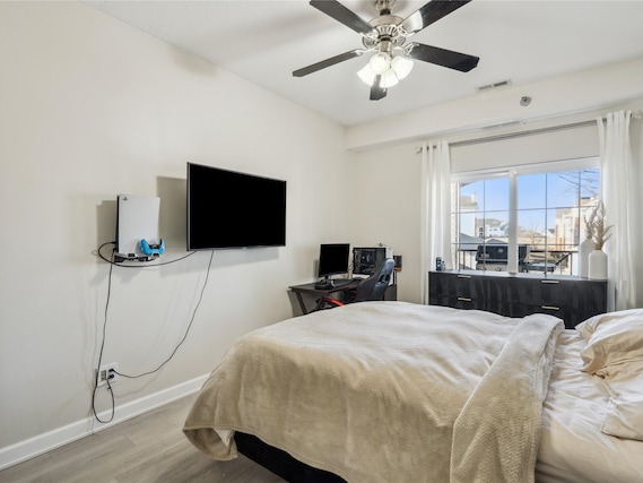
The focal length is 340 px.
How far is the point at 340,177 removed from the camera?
453cm

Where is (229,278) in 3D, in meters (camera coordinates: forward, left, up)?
(3.06, 0.84, -0.34)

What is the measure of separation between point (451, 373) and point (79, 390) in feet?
7.33

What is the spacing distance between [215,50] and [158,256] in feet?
5.55

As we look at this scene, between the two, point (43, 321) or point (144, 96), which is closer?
point (43, 321)

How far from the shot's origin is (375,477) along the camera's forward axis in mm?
1226

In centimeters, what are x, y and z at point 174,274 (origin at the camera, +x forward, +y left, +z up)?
(262, 116, -26)

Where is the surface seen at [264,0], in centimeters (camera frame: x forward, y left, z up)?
(212, 36, 152)

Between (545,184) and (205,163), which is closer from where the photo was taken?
(205,163)

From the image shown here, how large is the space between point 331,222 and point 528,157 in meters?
2.26

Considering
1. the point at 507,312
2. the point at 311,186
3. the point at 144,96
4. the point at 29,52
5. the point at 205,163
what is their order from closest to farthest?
the point at 29,52 → the point at 144,96 → the point at 205,163 → the point at 507,312 → the point at 311,186

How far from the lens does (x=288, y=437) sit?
4.82 feet

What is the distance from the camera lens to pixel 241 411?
163 cm

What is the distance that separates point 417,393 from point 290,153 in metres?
3.00

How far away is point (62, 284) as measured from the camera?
203cm

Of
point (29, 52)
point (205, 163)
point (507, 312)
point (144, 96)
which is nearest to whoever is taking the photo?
point (29, 52)

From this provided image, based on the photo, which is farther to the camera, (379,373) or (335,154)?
(335,154)

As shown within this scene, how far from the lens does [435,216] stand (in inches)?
156

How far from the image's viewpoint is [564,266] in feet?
11.5

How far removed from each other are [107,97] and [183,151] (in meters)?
0.61

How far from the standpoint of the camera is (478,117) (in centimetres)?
360

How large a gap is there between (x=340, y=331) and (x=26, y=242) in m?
1.88

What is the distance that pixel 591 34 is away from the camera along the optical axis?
2525 mm
